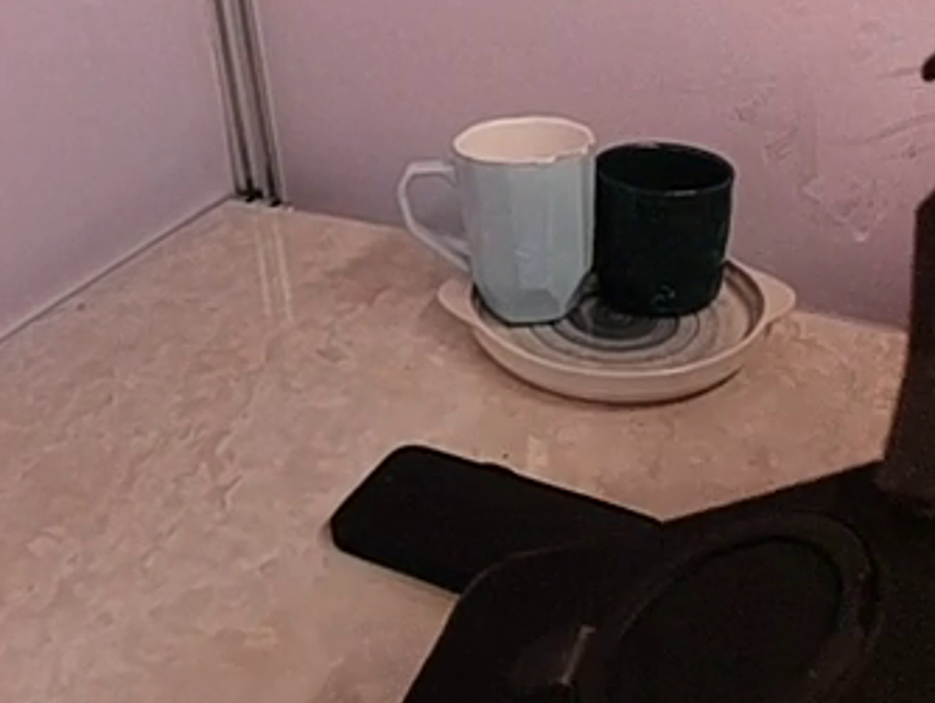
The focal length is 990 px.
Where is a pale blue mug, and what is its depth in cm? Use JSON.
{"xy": [516, 172], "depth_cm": 52.5}
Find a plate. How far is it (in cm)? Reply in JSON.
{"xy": [597, 354], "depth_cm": 56.2}
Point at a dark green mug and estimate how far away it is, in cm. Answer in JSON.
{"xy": [684, 214], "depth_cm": 54.0}
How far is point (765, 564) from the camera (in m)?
0.16
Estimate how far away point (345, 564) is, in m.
0.46
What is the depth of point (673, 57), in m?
0.63
